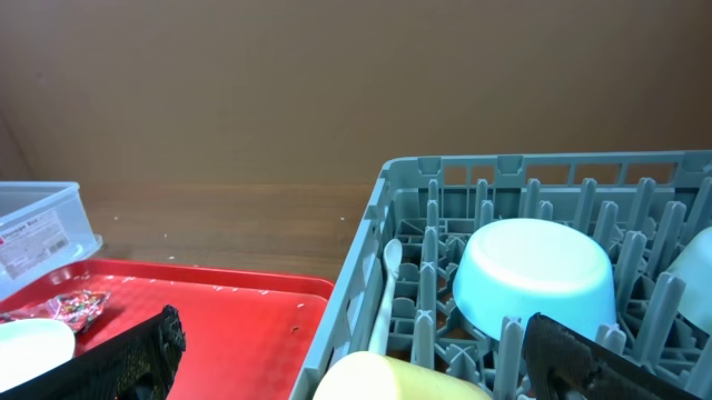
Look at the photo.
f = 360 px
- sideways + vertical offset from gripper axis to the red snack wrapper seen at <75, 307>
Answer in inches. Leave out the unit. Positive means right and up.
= -11.5, -7.4
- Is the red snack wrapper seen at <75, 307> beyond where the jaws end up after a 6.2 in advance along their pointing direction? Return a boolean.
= true
